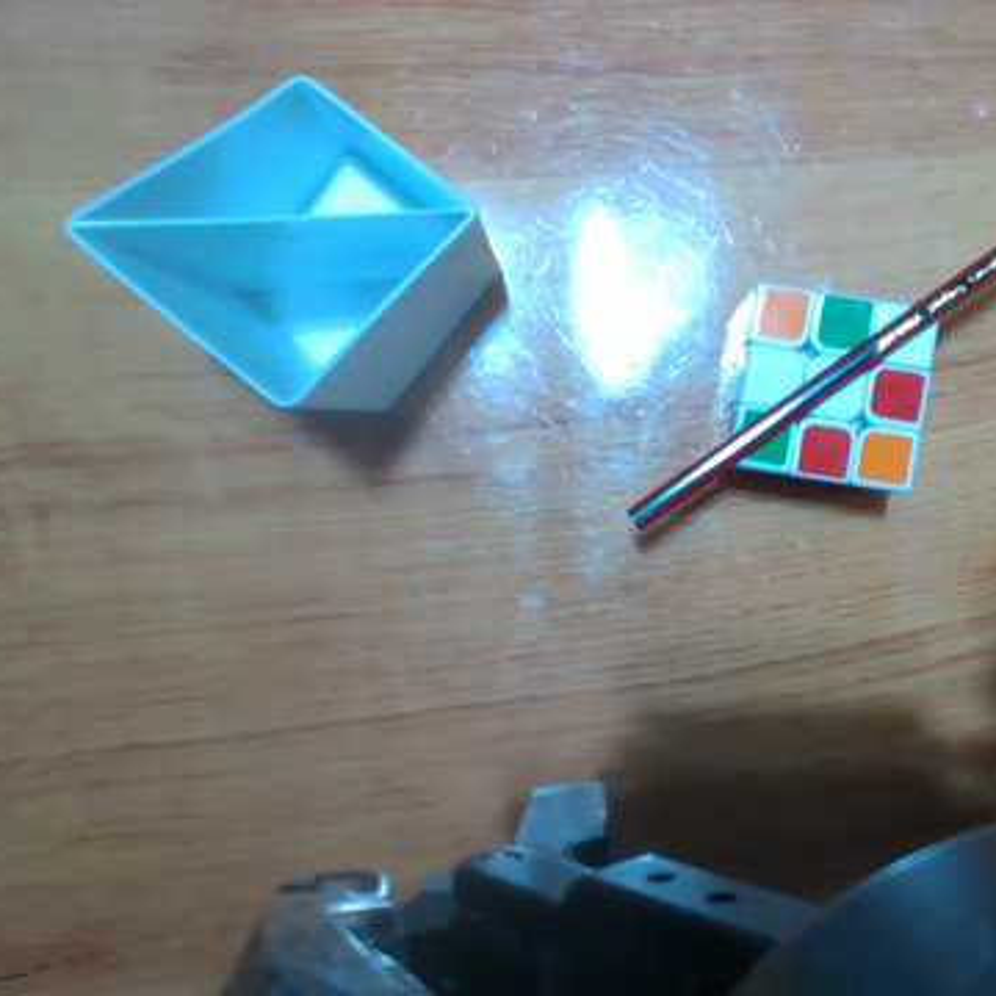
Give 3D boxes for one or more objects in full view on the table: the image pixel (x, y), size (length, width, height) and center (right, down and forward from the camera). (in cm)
1. light blue container: [294, 242]; [7.9, 7.8, 11.5]; [-5.0, -7.1, 37.3] cm

